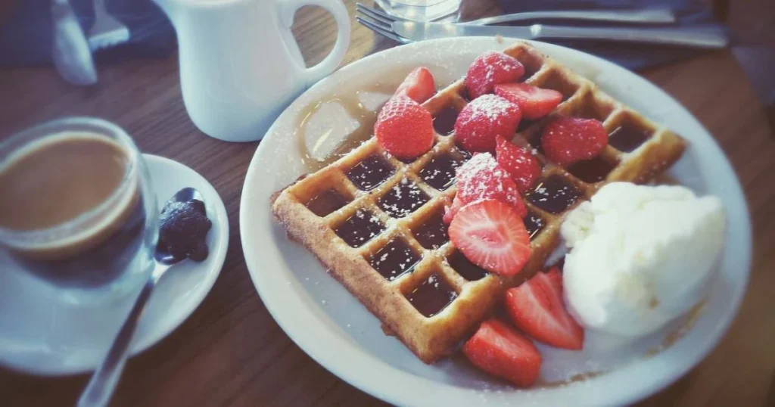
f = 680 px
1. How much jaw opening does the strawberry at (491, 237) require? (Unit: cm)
3.0 cm
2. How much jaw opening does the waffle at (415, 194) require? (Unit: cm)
10.1 cm
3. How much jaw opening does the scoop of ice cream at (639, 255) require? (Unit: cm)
7.5 cm
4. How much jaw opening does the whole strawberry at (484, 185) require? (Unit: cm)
2.8 cm
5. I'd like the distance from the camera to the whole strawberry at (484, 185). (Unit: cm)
30.7 cm
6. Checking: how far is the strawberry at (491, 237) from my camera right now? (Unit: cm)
29.4 cm
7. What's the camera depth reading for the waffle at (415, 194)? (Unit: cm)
33.6 cm
